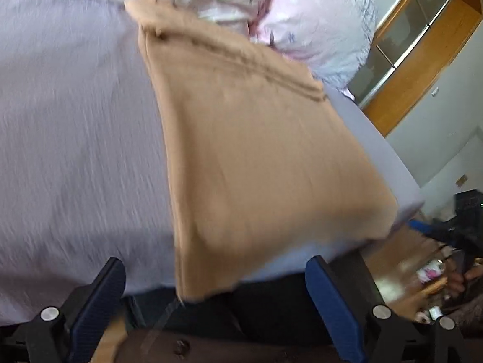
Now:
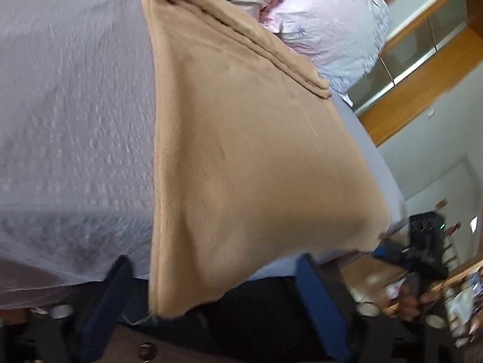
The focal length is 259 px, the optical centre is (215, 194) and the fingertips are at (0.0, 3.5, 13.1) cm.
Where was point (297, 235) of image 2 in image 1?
[303, 234]
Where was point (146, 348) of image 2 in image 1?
[180, 344]
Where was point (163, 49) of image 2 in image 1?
[164, 91]
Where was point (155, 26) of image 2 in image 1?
[154, 69]
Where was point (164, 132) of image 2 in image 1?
[174, 167]
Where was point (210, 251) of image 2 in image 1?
[219, 252]
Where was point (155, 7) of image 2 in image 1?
[151, 49]
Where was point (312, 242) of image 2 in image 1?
[319, 238]
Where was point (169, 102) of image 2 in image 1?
[174, 141]
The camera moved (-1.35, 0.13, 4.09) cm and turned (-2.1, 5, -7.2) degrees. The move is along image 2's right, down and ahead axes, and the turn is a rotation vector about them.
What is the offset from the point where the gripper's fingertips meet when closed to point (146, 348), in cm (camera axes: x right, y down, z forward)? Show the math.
Same point in image 1: (180, 344)
Lens distortion: too large to triangulate
Estimated depth: about 21.9 cm
Right of the camera: about -6.9 cm
Down from the camera: about 15.3 cm
Offset = (right, down, depth) - fingertips = (-6.9, 15.3, 21.9) - (0.0, 3.5, 13.1) = (-6.9, 11.8, 8.8) cm
If I closed now, would that point be between the fingertips? no
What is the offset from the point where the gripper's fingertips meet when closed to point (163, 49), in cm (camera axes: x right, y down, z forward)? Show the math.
Same point in image 1: (164, 91)
Lens distortion: too large to triangulate
Estimated depth: about 15.9 cm
Right of the camera: about -3.7 cm
Down from the camera: about -10.2 cm
Offset = (right, down, depth) - fingertips = (-3.7, -10.2, 15.9) - (0.0, 3.5, 13.1) = (-3.7, -13.7, 2.8) cm
If I closed now, would that point be between the fingertips? no
